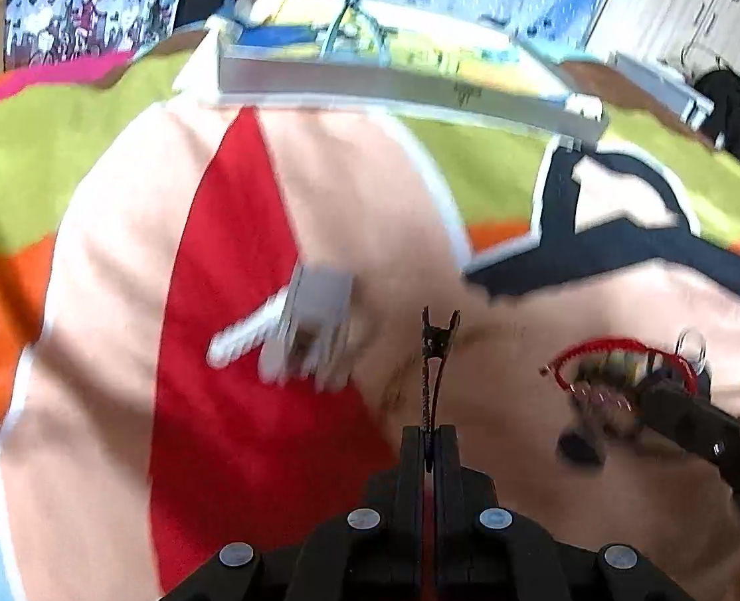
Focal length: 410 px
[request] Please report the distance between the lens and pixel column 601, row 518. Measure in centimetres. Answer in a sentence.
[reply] The z-distance from the camera to pixel column 601, row 518 is 14.5 centimetres.
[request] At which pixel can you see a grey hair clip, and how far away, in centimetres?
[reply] column 319, row 317, 18.5 centimetres
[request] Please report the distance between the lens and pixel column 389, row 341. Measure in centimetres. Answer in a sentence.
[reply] Pixel column 389, row 341 lies at roughly 23.7 centimetres from the camera.
